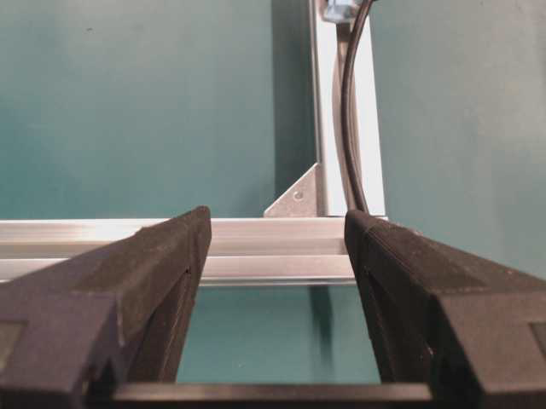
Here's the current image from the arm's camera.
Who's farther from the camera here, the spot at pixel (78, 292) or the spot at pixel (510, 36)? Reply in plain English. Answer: the spot at pixel (510, 36)
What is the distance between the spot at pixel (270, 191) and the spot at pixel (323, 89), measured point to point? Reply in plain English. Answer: Estimated: 0.061 metres.
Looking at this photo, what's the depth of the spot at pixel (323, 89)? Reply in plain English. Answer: It's roughly 0.282 metres from the lens.
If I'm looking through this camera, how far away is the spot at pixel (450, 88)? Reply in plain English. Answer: That's 0.316 metres.
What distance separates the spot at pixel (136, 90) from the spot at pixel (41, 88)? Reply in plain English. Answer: Estimated: 0.053 metres.
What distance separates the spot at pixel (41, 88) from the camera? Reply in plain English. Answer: The camera is 0.301 metres from the spot at pixel (41, 88).
